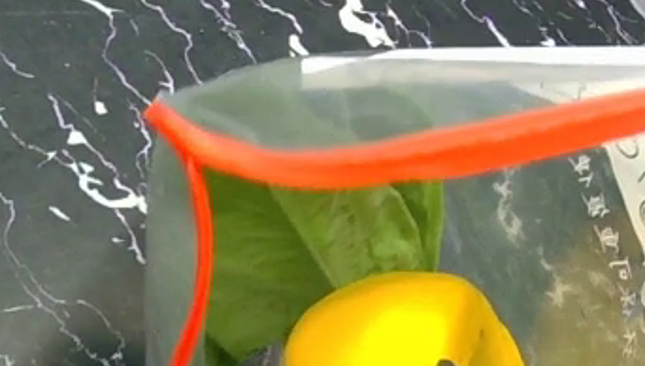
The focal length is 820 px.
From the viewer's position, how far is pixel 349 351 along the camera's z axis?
14.1 centimetres

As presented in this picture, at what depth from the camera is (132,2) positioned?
0.44 meters

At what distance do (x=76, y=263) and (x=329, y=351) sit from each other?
0.25 meters

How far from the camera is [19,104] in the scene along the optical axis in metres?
0.39

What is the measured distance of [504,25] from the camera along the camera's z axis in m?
0.56

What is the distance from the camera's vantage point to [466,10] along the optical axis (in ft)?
1.80

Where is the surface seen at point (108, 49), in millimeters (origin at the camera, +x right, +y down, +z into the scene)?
(-106, -65, 422)

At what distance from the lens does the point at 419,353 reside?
14.3 cm

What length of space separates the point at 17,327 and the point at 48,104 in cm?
10.9

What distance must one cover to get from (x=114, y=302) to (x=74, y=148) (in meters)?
0.08

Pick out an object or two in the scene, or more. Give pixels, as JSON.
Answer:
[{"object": "green leaf", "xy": [306, 242]}]

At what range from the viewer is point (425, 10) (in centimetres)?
53.2

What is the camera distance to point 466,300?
0.515 feet

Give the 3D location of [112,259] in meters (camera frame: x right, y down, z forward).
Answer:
(-0.096, 0.036, 0.378)
